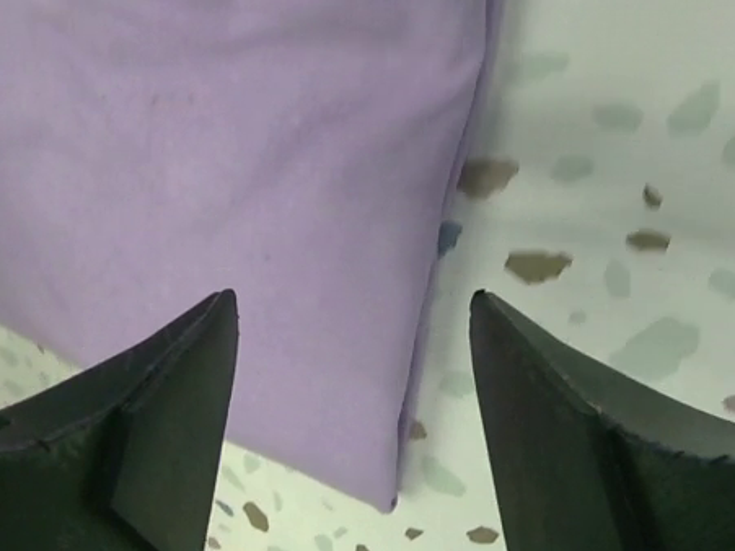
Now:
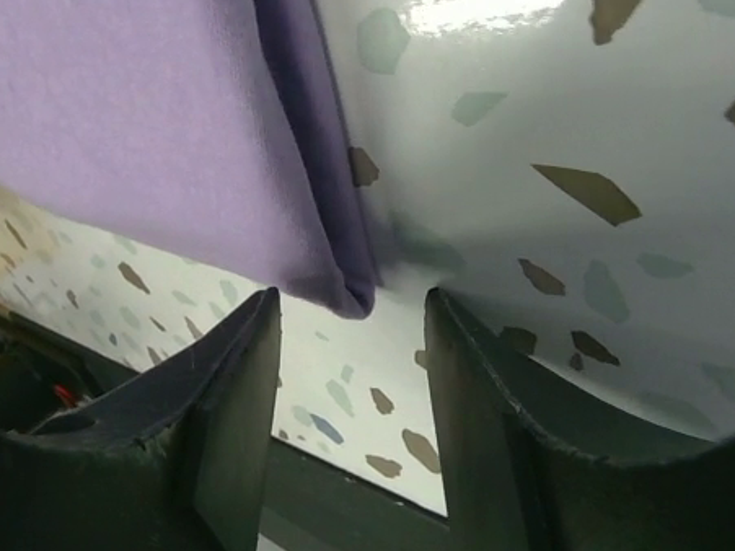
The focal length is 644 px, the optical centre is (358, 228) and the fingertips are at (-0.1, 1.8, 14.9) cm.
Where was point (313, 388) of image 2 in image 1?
[300, 538]
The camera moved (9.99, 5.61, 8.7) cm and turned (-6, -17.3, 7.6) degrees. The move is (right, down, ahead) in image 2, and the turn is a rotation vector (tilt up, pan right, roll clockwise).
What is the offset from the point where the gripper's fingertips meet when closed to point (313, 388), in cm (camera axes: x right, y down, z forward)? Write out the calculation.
Match in image 1: (300, 538)
Lens distortion: small
With the camera's turn undone = (300, 538) rotated by (6, 17.3, -7.6) degrees = (532, 458)
Parallax in x = 532 - 313 = 219 px
Pixels from centre = 532 - 358 = 174 px
Depth = (focal length * move right - pixels from centre * move ahead) / parallax = (644 * 9.99 - 174 * 8.7) / 219 = (6433.56 - 1513.8) / 219 = 4919.76 / 219 = 22.5 cm
Right of the camera = (x - centre x) * depth / focal length = (313 - 358) * 22.5 / 644 = -1.6 cm
Down from the camera = (y - centre y) * depth / focal length = (388 - 228) * 22.5 / 644 = 5.6 cm
From the fingertips = (right, down, depth) - fingertips = (-1.6, 5.6, 22.5) - (-0.1, 1.8, 14.9) = (-1.5, 3.8, 7.6) cm
If I closed now, would that point be between the fingertips? no
